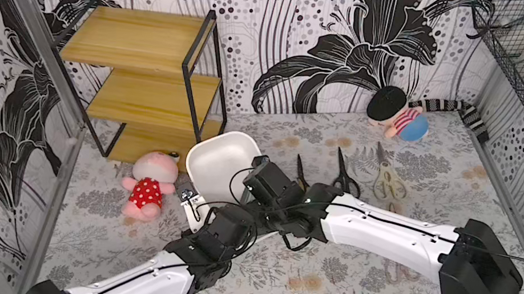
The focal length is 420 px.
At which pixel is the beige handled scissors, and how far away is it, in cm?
(385, 185), 106.7 cm
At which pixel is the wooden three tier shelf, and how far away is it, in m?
(140, 83), 1.068 m
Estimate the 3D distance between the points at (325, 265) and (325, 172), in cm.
26.5
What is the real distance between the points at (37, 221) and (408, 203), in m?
0.94
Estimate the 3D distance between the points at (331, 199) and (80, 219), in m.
0.68
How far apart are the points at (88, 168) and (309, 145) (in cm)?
60.6
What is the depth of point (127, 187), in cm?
101.5
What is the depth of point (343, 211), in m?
0.60
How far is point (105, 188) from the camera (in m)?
1.08
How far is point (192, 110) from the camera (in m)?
0.91
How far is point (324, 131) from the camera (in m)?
1.20
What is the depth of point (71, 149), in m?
1.23
